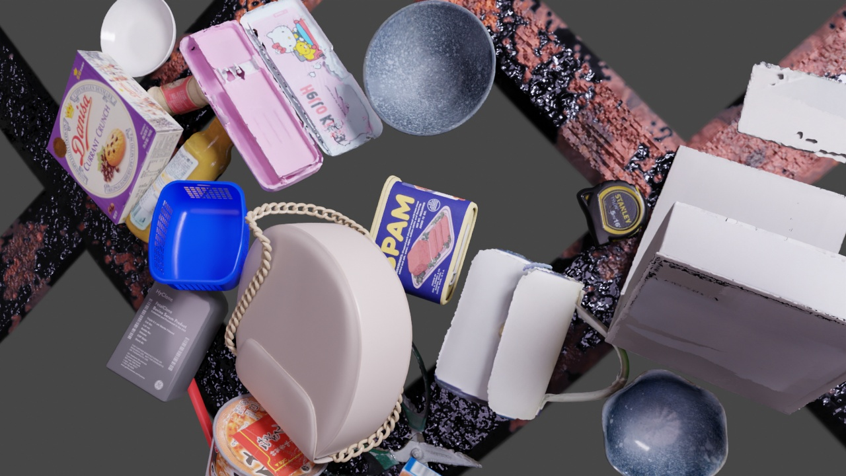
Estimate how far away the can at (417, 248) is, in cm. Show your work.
Endpoints: (442, 192), (409, 294)
Actual span ≈ 11.1 cm
Apparent span = √((442 − 409)² + (294 − 192)²) = 107 px
Focal length ≈ 610 px
Depth = focal length × actual span / apparent span = 610 × 11.1 / 107 = 63.3 cm
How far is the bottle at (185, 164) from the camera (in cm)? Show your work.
Endpoints: (130, 231), (227, 134)
Actual span ≈ 15.9 cm
Apparent span = √((227 − 130)² + (231 − 134)²) = 137 px
Depth = focal length × actual span / apparent span = 610 × 15.9 / 137 = 70.8 cm
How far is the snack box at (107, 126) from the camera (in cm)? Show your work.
Endpoints: (70, 71), (165, 166)
Actual span ≈ 15.8 cm
Apparent span = √((165 − 70)² + (166 − 71)²) = 134 px
Depth = focal length × actual span / apparent span = 610 × 15.8 / 134 = 71.9 cm
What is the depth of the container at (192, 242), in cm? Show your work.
Endpoints: (198, 181), (198, 290)
Actual span ≈ 11.8 cm
Apparent span = 290 − 181 = 109 px
Depth = focal length × actual span / apparent span = 610 × 11.8 / 109 = 66.0 cm
